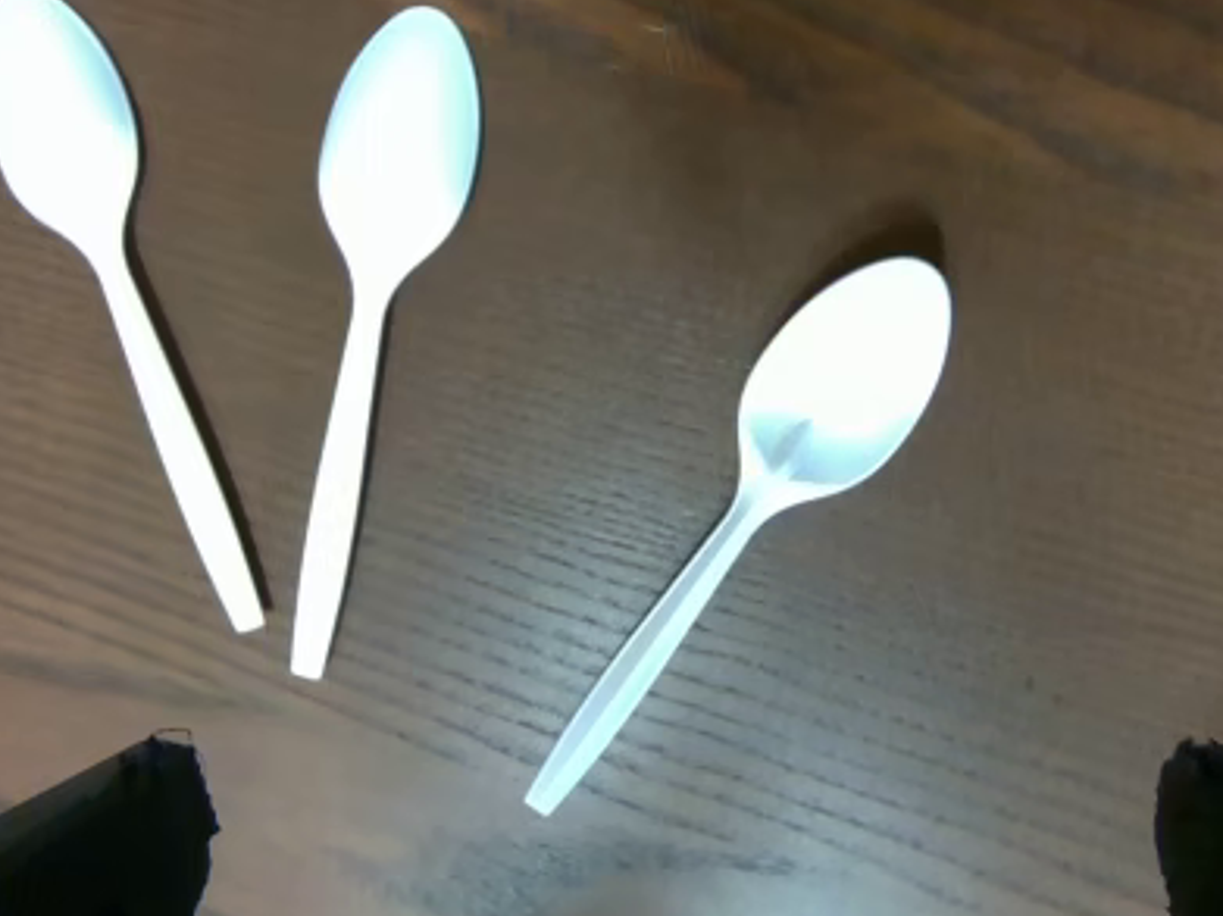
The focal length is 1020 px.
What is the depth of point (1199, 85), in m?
0.222
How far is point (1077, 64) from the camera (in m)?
0.224
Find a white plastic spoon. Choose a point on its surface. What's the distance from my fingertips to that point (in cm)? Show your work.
Where the fingertips would meet: at (662, 799), depth: about 9.5 cm
White plastic spoon: at (846, 373), depth: about 22.8 cm
Forward = object depth - fingertip depth = 22.8 - 9.5 = 13.3 cm
Right of the fingertips: about 4.0 cm
Down from the fingertips: about -4.9 cm
Total distance = sqrt(forward^2 + right^2 + down^2) = sqrt(13.3^2 + 4.0^2 + (-4.9)^2) = 14.7 cm
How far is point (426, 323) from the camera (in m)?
0.248
